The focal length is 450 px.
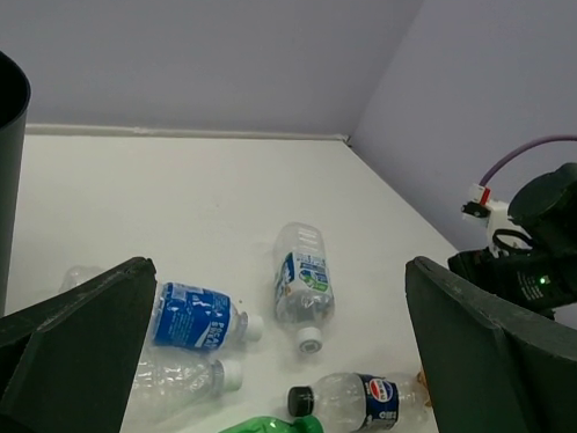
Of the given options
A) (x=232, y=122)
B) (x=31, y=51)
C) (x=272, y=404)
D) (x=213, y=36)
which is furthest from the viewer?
(x=232, y=122)

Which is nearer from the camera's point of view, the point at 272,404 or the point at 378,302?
the point at 272,404

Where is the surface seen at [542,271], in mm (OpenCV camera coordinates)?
(236, 51, 414)

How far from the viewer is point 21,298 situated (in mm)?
468

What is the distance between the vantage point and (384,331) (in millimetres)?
633

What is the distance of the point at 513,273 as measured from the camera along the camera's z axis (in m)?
0.43

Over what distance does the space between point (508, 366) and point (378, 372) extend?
526 mm

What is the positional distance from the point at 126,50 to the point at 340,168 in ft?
1.59

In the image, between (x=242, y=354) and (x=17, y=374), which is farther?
(x=242, y=354)

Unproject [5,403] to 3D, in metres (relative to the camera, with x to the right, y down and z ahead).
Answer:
(-0.046, 0.030, 0.074)

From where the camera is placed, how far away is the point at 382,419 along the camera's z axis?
47.0cm

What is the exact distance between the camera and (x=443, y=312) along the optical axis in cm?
11.2

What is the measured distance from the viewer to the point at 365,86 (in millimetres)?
1060

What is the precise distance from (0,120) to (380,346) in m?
0.50

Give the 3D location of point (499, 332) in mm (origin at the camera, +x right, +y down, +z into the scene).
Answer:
(39, 21, 82)

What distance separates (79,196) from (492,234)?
52.1 cm

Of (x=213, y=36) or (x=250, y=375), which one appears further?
(x=213, y=36)

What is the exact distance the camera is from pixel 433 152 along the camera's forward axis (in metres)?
0.98

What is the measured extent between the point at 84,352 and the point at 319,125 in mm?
1004

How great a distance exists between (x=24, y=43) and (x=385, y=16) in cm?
67.5

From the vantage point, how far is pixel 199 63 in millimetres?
787

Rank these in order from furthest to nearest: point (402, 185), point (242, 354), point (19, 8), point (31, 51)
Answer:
point (402, 185)
point (31, 51)
point (19, 8)
point (242, 354)

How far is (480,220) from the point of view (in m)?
0.49
